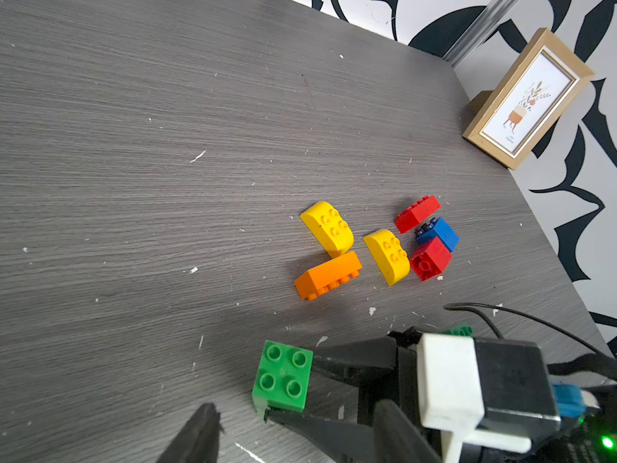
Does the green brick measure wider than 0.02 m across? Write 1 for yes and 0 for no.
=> 1
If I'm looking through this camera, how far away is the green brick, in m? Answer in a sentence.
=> The z-distance from the camera to the green brick is 0.17 m.
